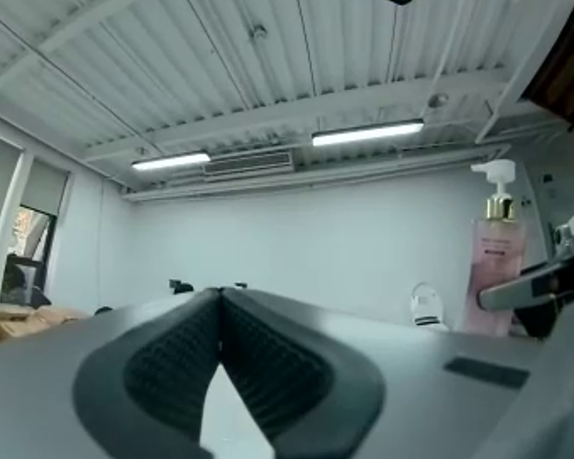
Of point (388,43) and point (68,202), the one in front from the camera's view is point (388,43).
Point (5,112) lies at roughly 5.2 feet from the camera.
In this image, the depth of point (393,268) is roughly 11.7 feet.
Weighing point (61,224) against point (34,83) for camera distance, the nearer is point (34,83).
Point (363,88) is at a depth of 7.6 feet.
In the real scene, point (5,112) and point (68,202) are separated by 5.3 feet, point to point.
